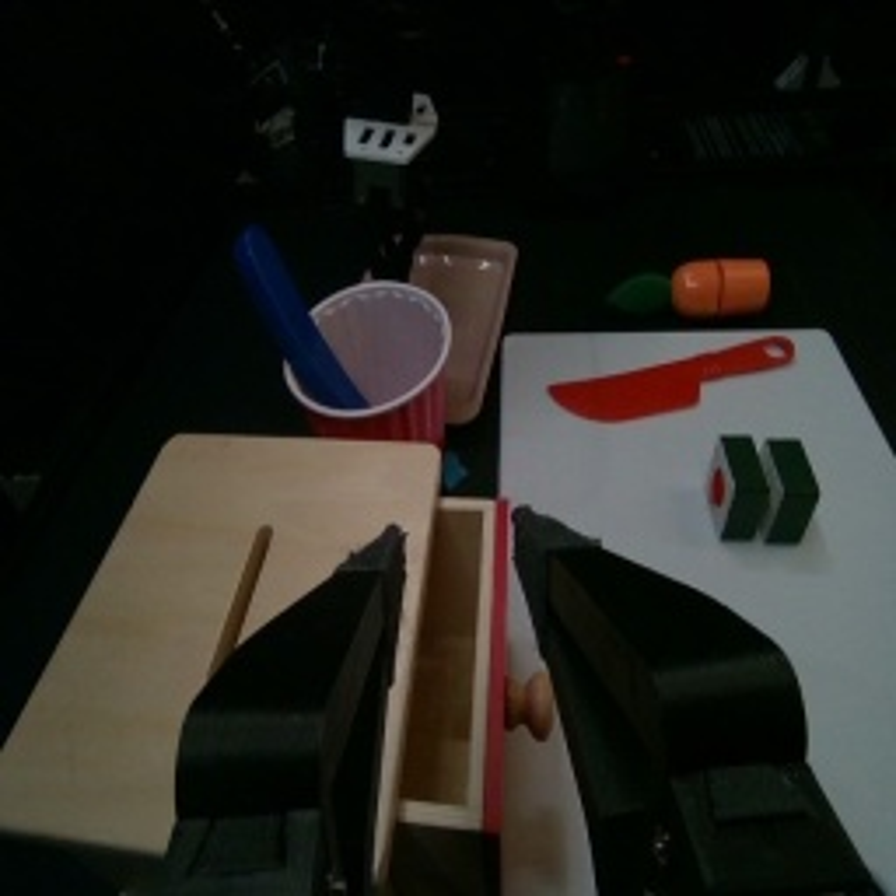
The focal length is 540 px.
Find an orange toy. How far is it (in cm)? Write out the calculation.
Pixel: (719, 281)
Edge pixels: (673, 288), (768, 288)
Size in the image = 768 - 673 = 95 px
True size ≈ 7.5 cm
Distance = focal length × true size / size in the image = 540 × 7.5 / 95 = 42.6 cm
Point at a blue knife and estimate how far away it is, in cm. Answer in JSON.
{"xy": [274, 299], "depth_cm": 29.4}
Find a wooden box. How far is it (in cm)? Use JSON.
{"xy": [211, 596], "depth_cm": 22.2}
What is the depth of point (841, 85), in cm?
65.0
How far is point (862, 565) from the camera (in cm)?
31.6
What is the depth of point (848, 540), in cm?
32.7
